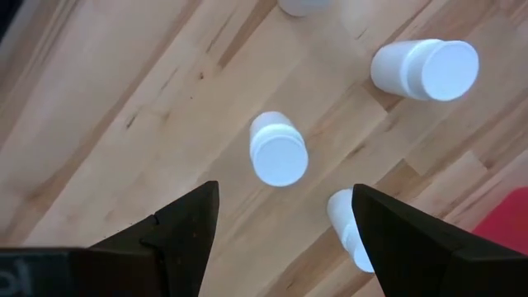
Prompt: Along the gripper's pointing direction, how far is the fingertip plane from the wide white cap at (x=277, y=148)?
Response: roughly 6.2 cm

